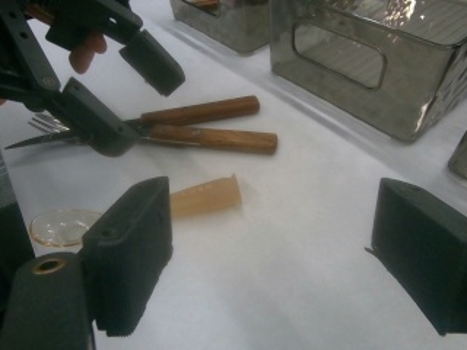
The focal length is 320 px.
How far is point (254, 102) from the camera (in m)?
0.26
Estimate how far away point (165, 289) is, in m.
0.18
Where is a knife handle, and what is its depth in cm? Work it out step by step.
Location: (231, 140)
Endpoints: (149, 134), (276, 144)
Apparent size = √((276 - 149)² + (144 - 134)²) = 127 px
Physical size ≈ 9.8 cm
Depth = focal length × physical size / apparent size = 320 × 9.8 / 127 = 24.7 cm
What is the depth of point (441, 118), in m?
0.24
